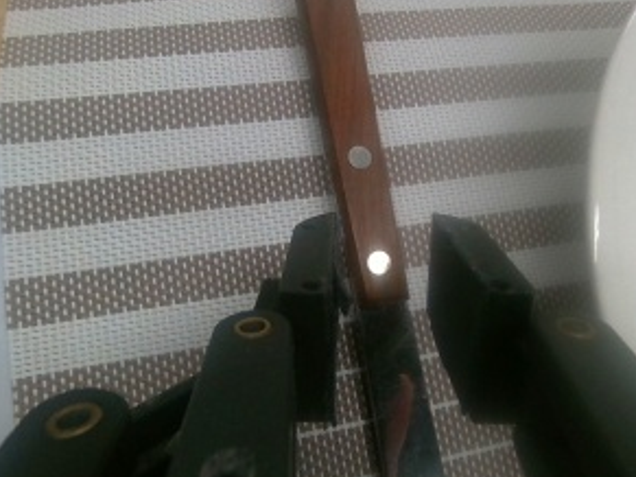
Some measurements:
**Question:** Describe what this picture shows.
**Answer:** A dark gripper is positioned with its two fingers on either side of a knife with a wooden handle, which lies on a striped woven mat beside the edge of a white round object.

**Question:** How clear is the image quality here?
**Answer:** The image is somewhat soft and grainy, but the main objects are easy to make out.

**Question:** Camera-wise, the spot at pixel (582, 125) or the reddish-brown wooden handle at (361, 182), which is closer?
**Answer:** reddish-brown wooden handle at (361, 182)

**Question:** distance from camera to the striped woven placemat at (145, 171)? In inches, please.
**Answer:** 4.9

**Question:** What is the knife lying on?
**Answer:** A striped woven mat

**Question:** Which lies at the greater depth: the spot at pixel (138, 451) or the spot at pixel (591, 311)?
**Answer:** spot at pixel (591, 311)

